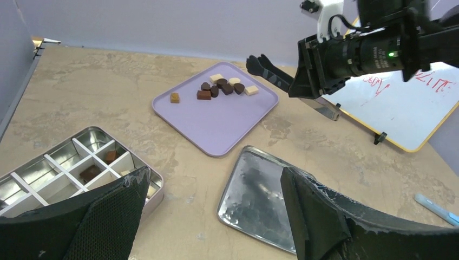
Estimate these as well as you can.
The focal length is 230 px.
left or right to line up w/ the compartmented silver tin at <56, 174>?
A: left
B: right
A
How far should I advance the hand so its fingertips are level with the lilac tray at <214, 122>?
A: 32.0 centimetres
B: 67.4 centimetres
A
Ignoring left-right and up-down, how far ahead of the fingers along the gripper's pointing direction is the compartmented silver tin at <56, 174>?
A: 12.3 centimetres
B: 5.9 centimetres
A
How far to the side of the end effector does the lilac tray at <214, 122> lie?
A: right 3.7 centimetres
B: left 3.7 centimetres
B
